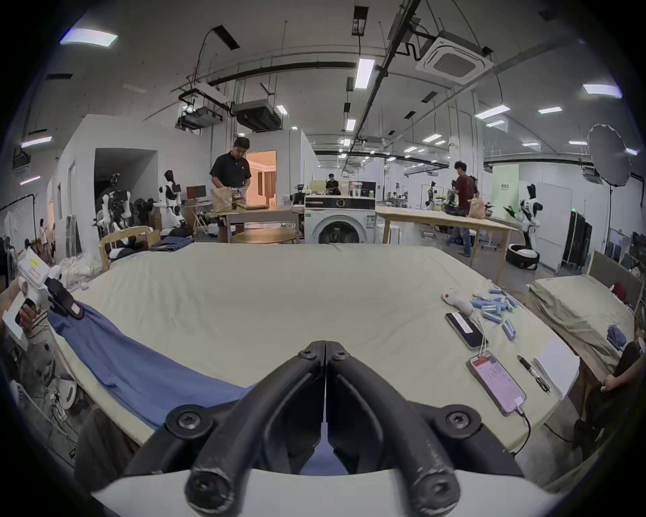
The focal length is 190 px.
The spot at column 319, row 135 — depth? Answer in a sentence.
Its depth is about 25.0 feet.
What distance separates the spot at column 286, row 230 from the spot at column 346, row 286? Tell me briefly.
Roughly 5.6 feet.
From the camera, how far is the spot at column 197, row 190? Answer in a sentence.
It's 15.0 feet away.
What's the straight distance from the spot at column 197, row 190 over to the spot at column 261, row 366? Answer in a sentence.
It comes to 19.5 feet.
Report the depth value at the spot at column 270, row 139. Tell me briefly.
Estimated at 18.2 feet.
